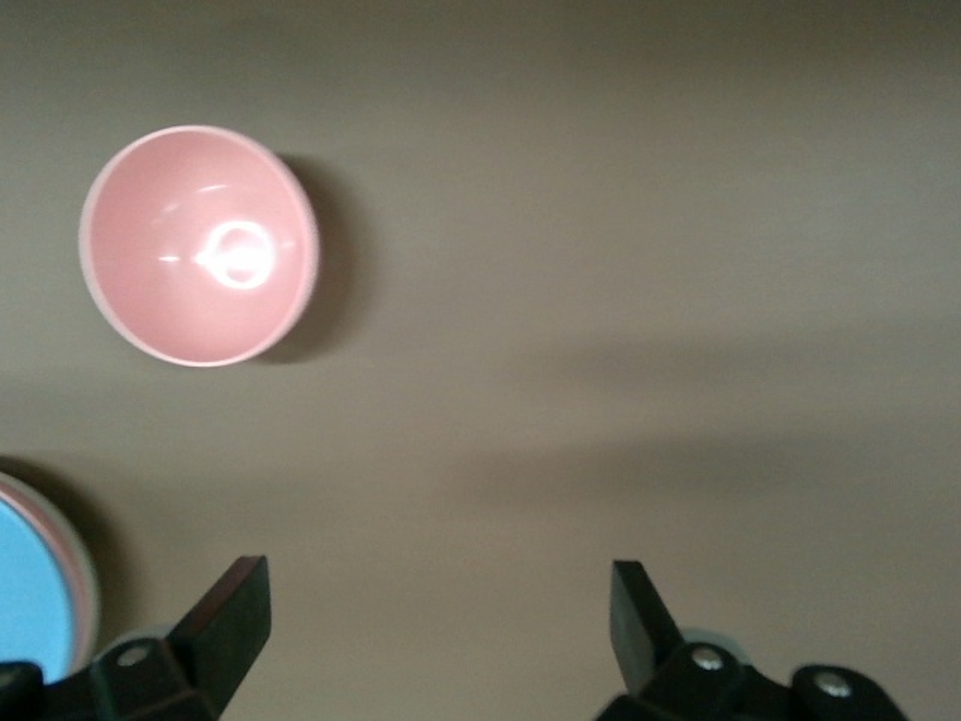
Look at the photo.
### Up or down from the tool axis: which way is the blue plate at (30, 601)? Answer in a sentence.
For pointing at the blue plate at (30, 601), the required vertical shift in gripper coordinates is down.

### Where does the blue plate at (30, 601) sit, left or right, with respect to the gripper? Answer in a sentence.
From the hand's current position, the blue plate is to the left.

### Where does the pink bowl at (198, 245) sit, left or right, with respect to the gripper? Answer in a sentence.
From the hand's current position, the pink bowl is to the left.

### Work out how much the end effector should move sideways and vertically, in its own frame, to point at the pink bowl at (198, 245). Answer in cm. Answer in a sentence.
The sideways and vertical offset from the gripper's axis to the pink bowl at (198, 245) is 16.9 cm to the left and 11.0 cm up.

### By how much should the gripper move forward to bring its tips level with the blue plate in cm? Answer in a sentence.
The approach depth from the fingertips to the blue plate is about 22.4 cm.

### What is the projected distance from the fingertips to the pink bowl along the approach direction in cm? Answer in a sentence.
The approach depth from the fingertips to the pink bowl is about 21.9 cm.

